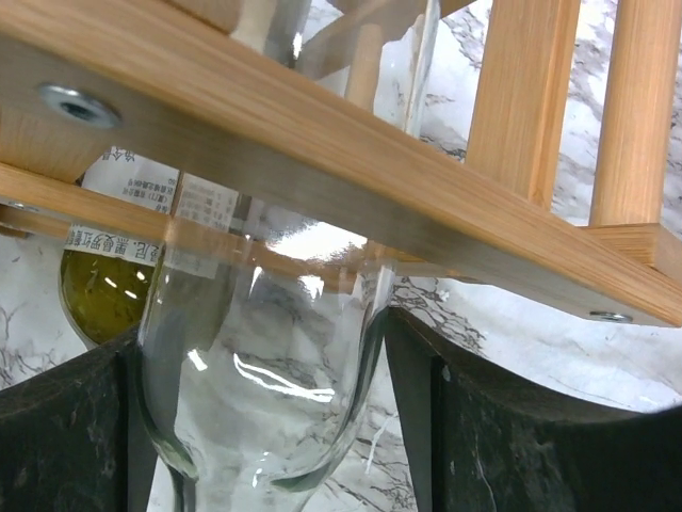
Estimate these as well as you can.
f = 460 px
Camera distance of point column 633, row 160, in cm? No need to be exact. About 10cm.
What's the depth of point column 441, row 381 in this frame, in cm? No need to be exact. 10cm, roughly.
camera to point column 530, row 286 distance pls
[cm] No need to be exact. 9cm or so.
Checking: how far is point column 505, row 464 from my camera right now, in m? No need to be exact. Roughly 0.07m from the viewpoint.
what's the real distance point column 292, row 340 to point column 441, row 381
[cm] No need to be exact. Roughly 3cm.
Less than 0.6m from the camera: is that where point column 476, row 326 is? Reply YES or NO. YES
